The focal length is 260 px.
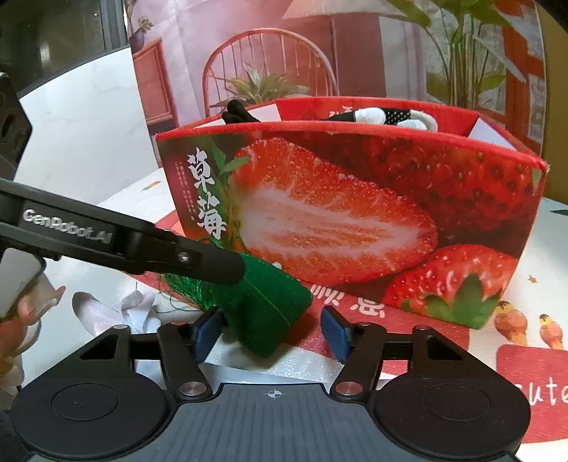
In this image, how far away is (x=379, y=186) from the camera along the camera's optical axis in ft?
0.45

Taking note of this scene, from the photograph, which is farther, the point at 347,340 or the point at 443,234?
the point at 443,234

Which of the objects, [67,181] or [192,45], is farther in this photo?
[67,181]

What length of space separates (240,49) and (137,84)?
0.47 meters

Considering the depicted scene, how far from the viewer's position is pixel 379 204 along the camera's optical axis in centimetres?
14.3

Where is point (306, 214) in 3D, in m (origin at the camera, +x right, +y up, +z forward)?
(0.023, 0.023, 0.177)

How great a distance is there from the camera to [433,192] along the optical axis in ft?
0.39

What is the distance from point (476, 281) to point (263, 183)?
158mm

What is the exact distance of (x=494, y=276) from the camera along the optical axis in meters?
0.12

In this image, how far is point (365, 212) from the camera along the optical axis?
150 millimetres

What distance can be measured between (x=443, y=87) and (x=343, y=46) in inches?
9.17

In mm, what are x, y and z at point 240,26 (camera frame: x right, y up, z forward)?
(-81, 568, 500)

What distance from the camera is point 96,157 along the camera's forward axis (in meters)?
0.94

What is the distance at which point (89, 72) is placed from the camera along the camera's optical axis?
748mm

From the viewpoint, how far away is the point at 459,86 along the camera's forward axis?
36.2 cm

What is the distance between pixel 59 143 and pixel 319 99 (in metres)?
1.14

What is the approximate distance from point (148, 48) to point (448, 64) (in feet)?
2.91

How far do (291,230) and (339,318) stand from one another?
3.50 inches

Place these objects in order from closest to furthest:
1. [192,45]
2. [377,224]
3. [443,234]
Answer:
1. [443,234]
2. [377,224]
3. [192,45]

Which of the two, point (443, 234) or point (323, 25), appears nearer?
point (443, 234)

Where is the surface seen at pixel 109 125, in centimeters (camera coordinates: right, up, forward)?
(-70.8, 53.3, 90.6)

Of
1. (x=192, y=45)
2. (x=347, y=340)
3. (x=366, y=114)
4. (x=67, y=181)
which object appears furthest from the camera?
(x=67, y=181)

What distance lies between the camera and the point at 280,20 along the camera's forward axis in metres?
0.45
